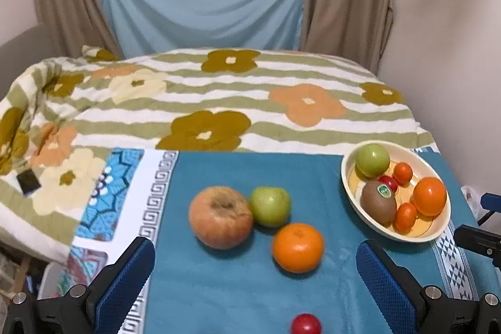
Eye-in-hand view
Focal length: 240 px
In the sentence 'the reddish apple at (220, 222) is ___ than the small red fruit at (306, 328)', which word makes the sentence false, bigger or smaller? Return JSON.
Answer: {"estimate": "smaller"}
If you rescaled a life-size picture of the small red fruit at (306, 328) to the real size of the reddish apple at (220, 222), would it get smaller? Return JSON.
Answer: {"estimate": "no"}
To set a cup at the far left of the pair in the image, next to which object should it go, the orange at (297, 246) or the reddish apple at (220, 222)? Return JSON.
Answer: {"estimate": "the reddish apple"}
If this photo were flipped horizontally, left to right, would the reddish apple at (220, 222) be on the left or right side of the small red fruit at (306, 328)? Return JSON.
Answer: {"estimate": "right"}
